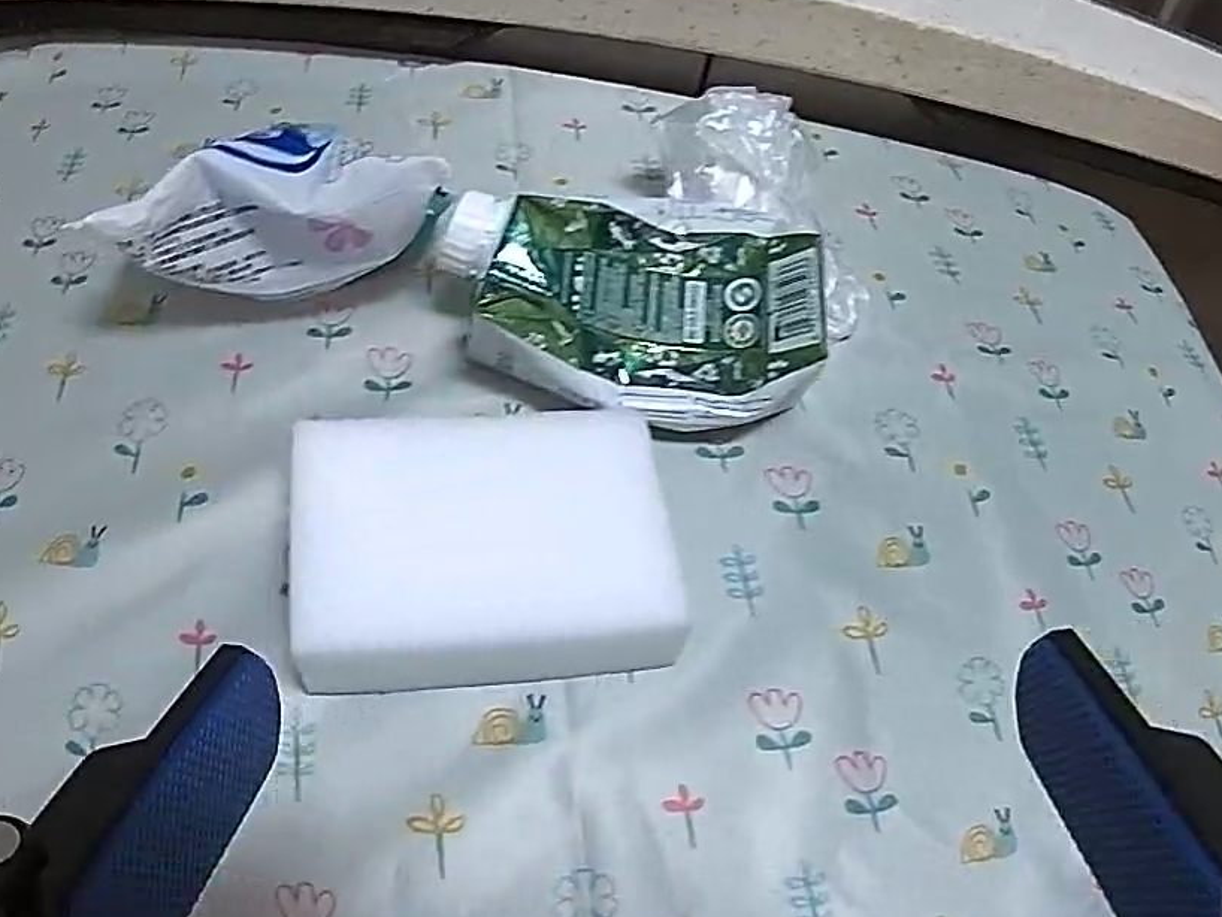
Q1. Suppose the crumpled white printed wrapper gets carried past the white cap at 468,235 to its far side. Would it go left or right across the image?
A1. right

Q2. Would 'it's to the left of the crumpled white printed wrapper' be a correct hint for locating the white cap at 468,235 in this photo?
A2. no

